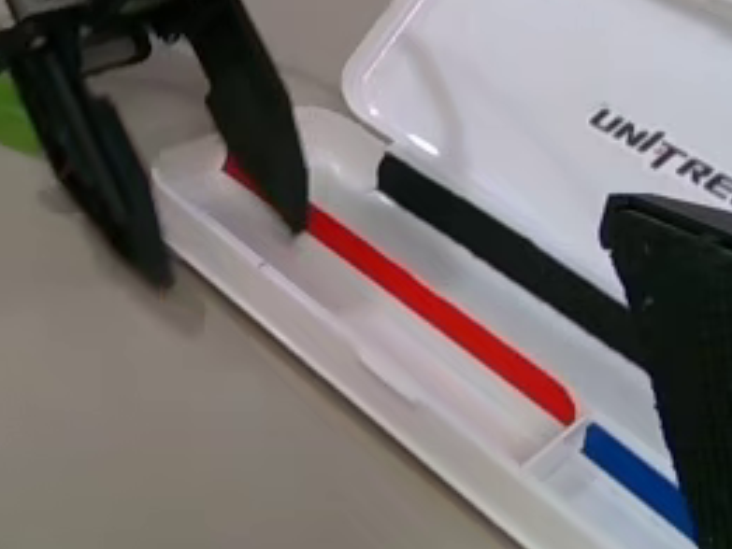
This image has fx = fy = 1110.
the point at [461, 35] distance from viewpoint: 0.361 m.
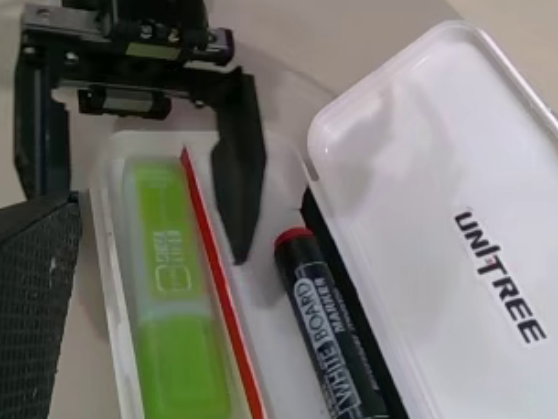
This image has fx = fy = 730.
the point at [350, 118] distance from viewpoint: 0.323 m.
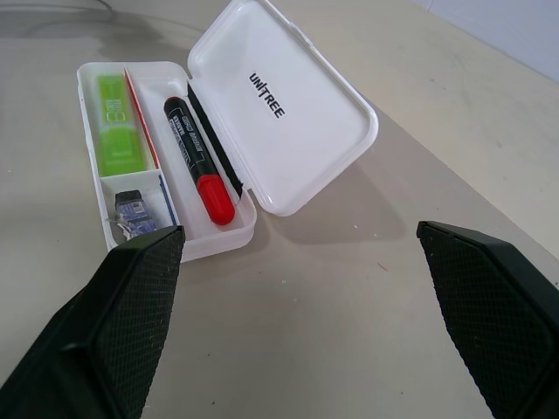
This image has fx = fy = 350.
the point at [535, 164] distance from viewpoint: 0.371 m.
